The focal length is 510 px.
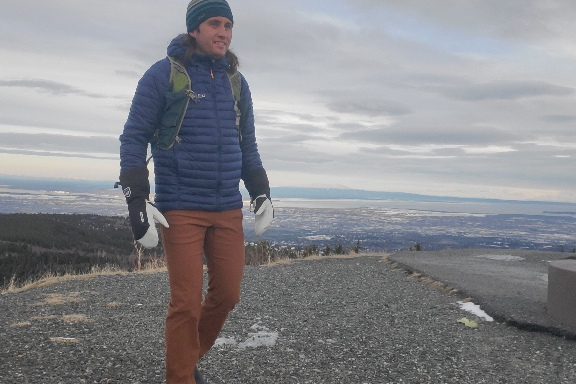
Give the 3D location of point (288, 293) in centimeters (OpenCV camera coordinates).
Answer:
(1, 142, 714)

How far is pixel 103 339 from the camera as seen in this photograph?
4583 millimetres

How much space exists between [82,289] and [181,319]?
480cm

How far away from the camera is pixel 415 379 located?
3.92 meters

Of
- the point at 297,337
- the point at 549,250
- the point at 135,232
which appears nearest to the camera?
the point at 135,232

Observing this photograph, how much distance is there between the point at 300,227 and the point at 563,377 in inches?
2012

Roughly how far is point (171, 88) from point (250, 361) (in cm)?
230

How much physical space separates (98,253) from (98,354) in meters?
31.0

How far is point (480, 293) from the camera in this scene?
6.45 metres

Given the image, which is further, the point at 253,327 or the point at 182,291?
the point at 253,327

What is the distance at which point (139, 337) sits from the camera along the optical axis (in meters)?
4.72

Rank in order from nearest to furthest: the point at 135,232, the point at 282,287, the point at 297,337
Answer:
1. the point at 135,232
2. the point at 297,337
3. the point at 282,287

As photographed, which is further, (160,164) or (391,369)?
(391,369)

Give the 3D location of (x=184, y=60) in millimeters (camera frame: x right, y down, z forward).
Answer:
(-631, -804, 3105)

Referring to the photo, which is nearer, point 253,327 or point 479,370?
point 479,370

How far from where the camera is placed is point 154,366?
3.92 metres

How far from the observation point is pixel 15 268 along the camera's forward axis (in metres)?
21.4

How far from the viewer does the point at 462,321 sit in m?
5.55

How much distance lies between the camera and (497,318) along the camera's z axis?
5.58 m

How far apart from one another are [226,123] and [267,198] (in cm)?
66

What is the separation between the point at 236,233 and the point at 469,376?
225cm

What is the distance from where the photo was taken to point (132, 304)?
627cm

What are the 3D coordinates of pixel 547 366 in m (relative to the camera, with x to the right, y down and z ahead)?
(2.19, 1.47, 4.31)
